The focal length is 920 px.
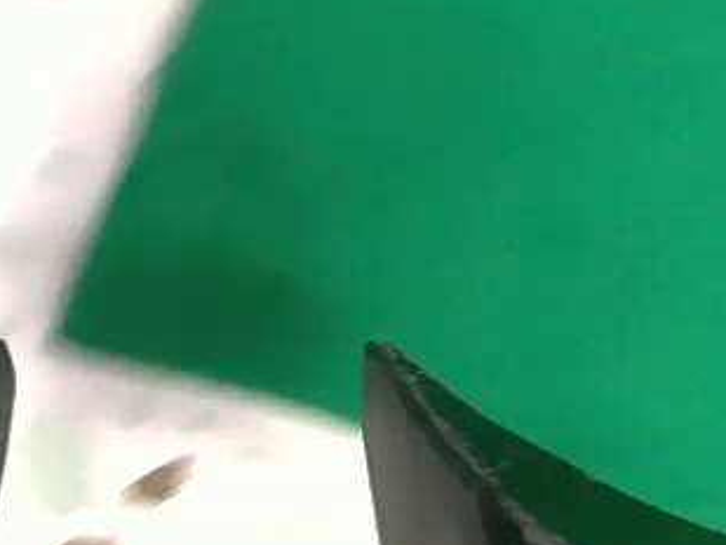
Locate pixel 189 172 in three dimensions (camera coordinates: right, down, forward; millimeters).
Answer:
(-32, -18, 163)

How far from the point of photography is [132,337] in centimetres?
17.3

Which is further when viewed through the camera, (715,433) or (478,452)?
(715,433)

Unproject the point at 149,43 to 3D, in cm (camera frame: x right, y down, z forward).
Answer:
(-3.7, -4.0, 15.4)

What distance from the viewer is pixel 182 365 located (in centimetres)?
17.7

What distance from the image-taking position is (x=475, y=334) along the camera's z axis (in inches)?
7.21

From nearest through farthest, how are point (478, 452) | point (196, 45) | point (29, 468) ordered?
point (478, 452)
point (196, 45)
point (29, 468)

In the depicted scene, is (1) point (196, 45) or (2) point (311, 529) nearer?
(1) point (196, 45)

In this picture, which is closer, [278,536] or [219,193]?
[219,193]

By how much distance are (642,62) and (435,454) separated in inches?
3.88

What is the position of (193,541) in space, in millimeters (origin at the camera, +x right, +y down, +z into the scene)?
(-35, 56, 191)

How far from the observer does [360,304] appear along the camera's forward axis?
17.7cm

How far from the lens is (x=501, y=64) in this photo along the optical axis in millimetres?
165

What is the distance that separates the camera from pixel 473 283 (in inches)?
7.05

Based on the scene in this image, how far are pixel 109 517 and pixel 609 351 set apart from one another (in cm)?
10.6

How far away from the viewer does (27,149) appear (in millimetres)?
157

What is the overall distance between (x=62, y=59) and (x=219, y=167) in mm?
34

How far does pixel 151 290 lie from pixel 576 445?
0.300 feet

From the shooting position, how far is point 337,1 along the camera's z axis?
0.513ft

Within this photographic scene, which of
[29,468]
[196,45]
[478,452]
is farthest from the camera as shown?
[29,468]

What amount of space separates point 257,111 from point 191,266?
0.03 m

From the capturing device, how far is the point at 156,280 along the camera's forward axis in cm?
17.0
